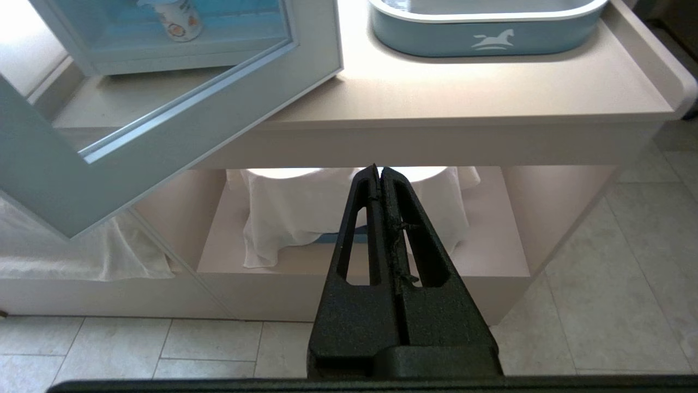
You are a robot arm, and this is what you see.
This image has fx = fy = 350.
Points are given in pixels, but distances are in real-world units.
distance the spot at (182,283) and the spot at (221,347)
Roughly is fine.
34 centimeters
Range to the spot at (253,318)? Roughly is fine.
Roughly 116 centimeters.
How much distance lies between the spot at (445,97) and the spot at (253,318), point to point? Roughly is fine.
97 centimeters
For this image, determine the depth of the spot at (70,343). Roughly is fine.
Roughly 120 centimeters.
